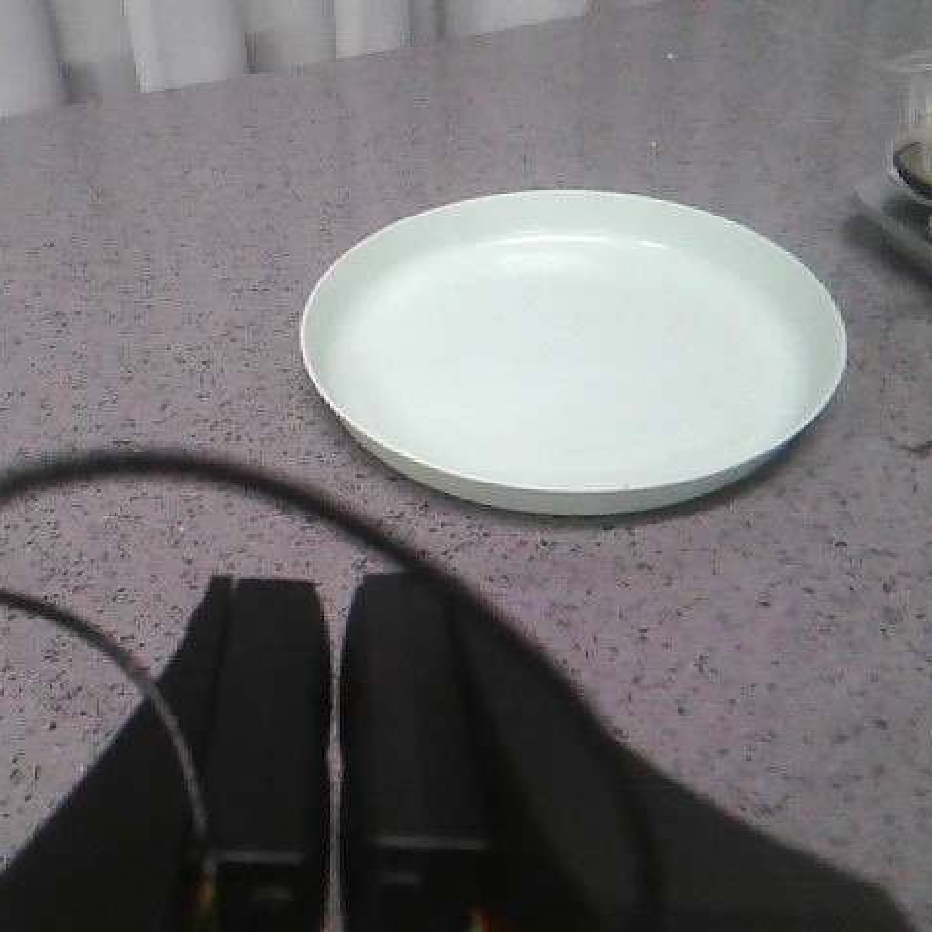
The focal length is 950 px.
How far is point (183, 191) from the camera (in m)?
0.489
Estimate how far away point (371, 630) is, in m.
0.105
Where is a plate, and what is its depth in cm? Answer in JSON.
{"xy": [536, 350], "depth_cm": 35.2}
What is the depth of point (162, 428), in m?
0.342
